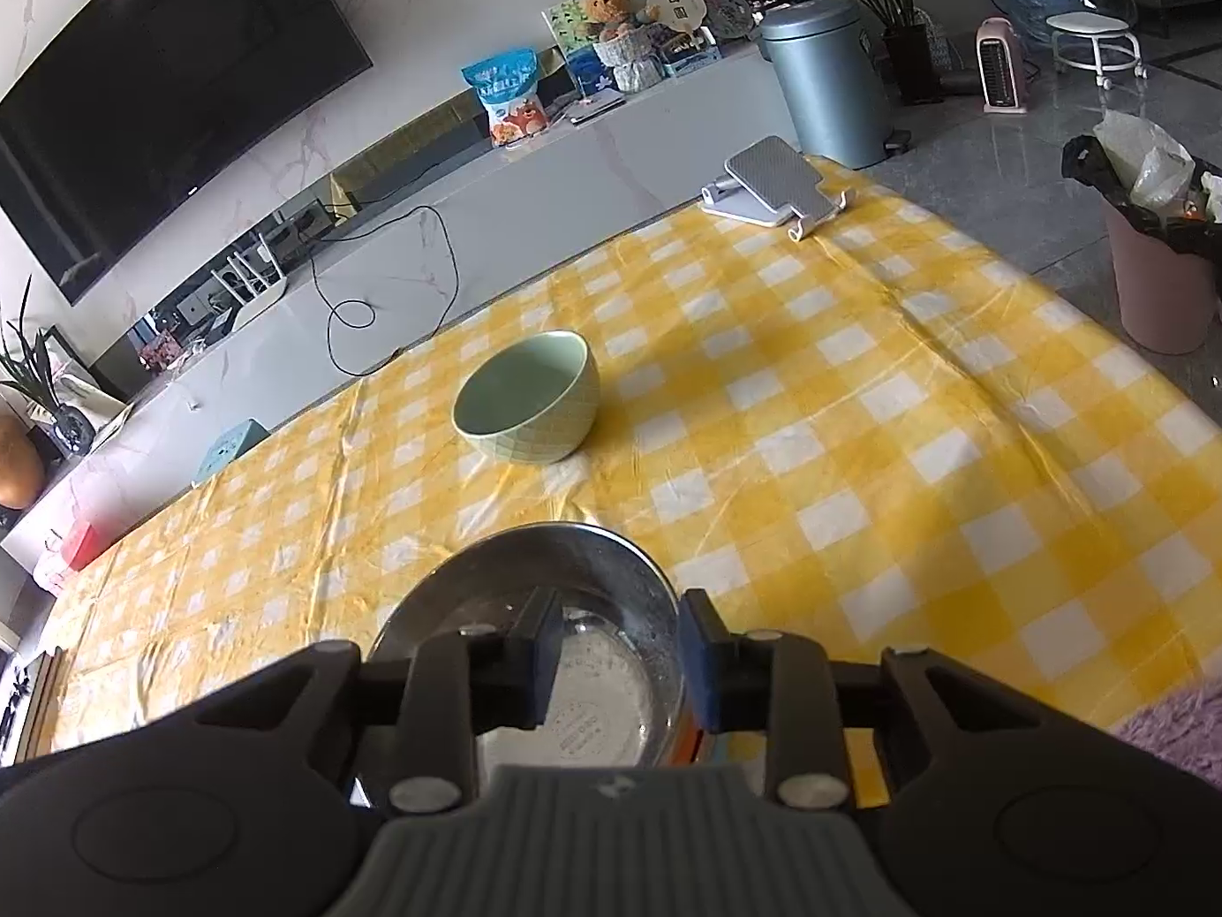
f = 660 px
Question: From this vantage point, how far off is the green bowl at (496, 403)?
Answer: 42.5 centimetres

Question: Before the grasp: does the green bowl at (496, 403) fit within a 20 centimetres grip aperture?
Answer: yes

